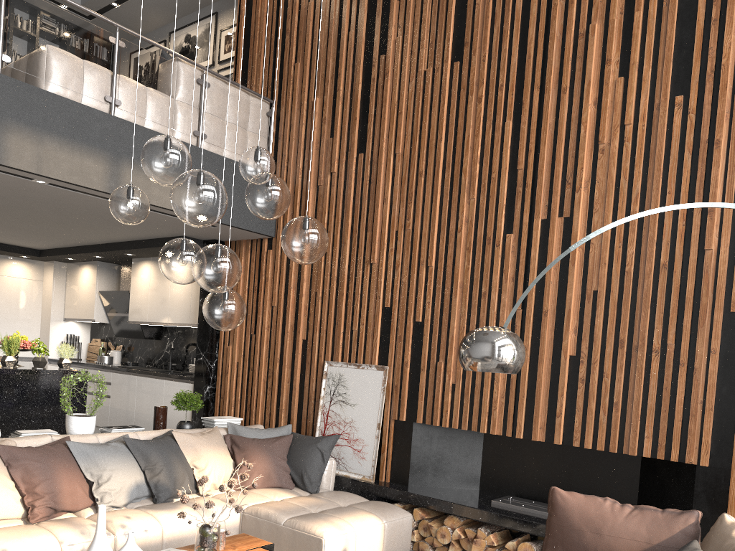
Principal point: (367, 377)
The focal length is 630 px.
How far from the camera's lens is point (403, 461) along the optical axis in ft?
17.5

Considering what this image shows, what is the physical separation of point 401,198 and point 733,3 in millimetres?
2576

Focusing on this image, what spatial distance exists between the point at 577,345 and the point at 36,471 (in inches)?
143

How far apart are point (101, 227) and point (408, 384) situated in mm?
3686

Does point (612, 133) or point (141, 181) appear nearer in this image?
point (612, 133)

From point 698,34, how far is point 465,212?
6.10 feet

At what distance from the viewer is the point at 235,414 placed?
662 cm

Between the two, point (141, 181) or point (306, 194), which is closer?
point (141, 181)

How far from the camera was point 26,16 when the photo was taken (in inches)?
174

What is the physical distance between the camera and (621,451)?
4.21m

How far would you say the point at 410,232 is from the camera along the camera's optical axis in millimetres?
5279

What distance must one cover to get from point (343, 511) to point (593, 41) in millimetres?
3721

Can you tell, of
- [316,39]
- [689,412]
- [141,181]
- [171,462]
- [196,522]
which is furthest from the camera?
[316,39]

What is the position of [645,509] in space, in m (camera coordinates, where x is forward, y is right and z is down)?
(3.23, 1.43, 0.67)

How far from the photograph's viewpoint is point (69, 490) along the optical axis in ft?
13.1

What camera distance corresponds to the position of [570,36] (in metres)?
4.44

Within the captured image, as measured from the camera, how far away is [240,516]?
15.0ft

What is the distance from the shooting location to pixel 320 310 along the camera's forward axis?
5.91 m

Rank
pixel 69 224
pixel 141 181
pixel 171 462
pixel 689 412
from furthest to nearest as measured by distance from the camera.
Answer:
pixel 69 224 → pixel 141 181 → pixel 171 462 → pixel 689 412

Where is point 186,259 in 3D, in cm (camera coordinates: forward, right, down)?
(316, -91, -60)

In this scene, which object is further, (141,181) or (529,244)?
(141,181)

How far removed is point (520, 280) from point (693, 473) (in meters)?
1.75

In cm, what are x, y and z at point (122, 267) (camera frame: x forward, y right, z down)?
(852, -332, -149)
